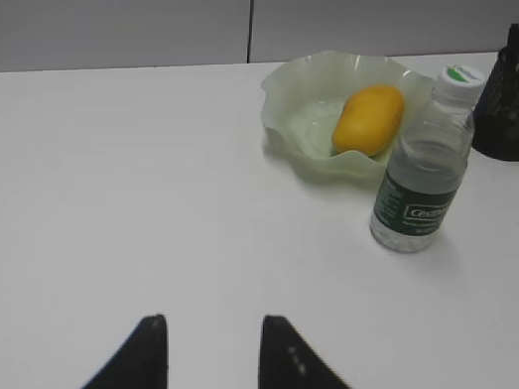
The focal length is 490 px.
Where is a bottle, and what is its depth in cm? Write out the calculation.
Position in the image: (420, 179)
Opposite edges: (395, 250), (465, 65)
Apparent size = sqrt((465 - 395)**2 + (250 - 65)**2) = 198 px
Actual size ~ 17.0 cm
Distance = focal length * actual size / apparent size = 490 * 17.0 / 198 = 42.1 cm
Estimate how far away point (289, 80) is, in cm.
59.6
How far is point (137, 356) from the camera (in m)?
0.10
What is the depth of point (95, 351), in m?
0.39
